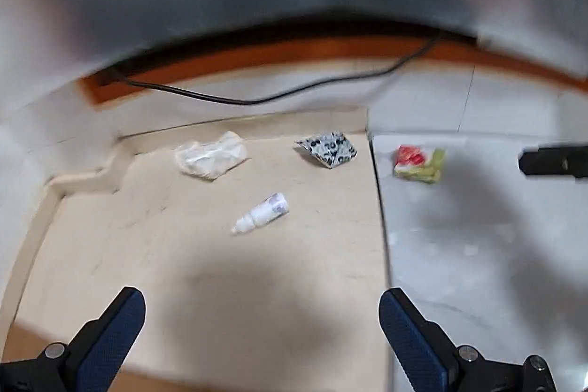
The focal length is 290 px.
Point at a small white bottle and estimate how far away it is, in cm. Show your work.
Location: (262, 212)
Edge pixels: (234, 234), (285, 199)
Apparent span = √((285 − 234)² + (234 − 199)²) = 62 px
Physical span ≈ 7.2 cm
Depth = focal length × physical span ÷ apparent span = 290 × 7.2 ÷ 62 = 33.7 cm
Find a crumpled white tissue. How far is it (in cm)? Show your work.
Location: (210, 158)
Edge pixels: (206, 143), (217, 177)
Apparent span = √((217 − 206)² + (177 − 143)²) = 36 px
Physical span ≈ 4.9 cm
Depth = focal length × physical span ÷ apparent span = 290 × 4.9 ÷ 36 = 39.5 cm
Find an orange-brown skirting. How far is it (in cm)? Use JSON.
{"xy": [306, 56], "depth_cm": 29.6}
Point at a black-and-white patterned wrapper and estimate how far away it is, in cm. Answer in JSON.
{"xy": [328, 148], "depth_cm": 35.0}
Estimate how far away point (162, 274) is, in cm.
32.8
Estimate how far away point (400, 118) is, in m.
0.350
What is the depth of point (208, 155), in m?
0.380
